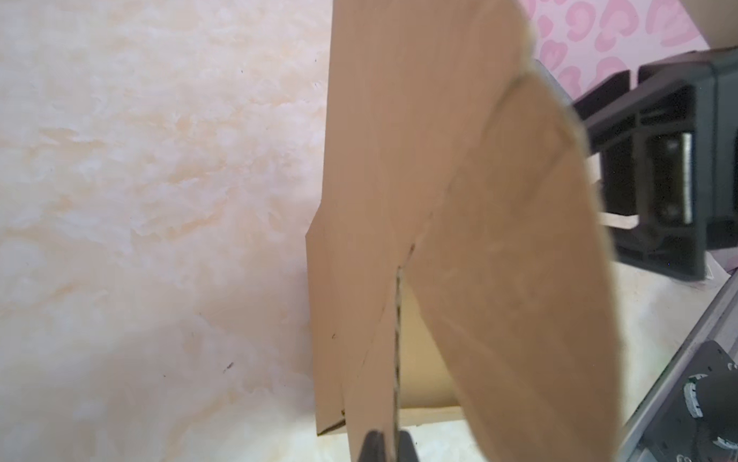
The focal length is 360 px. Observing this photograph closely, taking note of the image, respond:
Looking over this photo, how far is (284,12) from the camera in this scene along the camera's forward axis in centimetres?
53.0

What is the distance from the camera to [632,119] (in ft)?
0.39

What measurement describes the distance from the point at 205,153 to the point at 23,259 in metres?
0.16

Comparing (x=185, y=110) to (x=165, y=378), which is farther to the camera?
(x=185, y=110)

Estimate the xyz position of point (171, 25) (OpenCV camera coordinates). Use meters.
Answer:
(-0.233, -0.227, 0.449)

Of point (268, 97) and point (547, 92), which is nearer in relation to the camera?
point (547, 92)

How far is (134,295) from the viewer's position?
28.4 cm

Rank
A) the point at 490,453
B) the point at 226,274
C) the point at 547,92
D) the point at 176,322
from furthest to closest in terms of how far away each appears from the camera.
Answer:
the point at 226,274 → the point at 176,322 → the point at 490,453 → the point at 547,92

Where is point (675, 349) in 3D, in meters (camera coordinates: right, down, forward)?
(0.373, 0.135, 0.413)

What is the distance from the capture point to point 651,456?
0.33 meters

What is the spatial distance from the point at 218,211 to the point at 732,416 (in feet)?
1.72

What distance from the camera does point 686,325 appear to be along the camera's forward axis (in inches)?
17.35

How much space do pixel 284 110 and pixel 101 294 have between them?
254 mm

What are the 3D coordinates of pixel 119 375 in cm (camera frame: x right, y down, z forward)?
(-17.2, 9.4, 25.4)

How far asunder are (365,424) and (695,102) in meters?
0.13

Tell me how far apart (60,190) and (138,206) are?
58mm

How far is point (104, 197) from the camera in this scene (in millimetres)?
318

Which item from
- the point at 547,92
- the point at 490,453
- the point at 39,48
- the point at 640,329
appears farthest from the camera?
the point at 640,329

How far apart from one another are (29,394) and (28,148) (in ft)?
0.65

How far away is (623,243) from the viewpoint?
0.427ft

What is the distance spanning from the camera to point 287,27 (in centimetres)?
51.5

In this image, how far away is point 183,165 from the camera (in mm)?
356

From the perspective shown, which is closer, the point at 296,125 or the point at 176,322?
the point at 176,322
